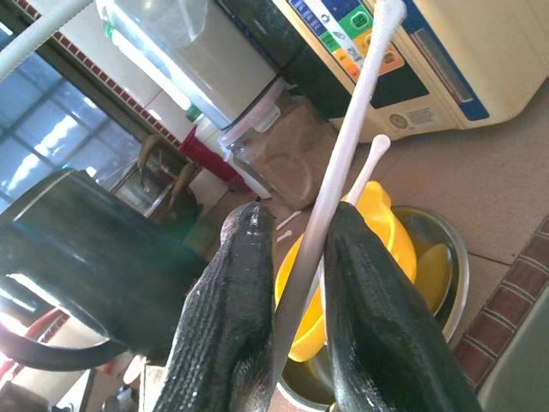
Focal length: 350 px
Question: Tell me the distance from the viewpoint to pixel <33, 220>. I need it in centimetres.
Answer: 36.7 cm

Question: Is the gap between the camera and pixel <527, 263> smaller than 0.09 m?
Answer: no

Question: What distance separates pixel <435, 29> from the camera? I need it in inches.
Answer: 9.2 in

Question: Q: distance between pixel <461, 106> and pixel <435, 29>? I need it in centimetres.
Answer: 6.9 cm

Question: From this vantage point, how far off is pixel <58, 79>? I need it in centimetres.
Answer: 82.6 cm

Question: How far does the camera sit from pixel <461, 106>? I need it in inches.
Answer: 10.8 in

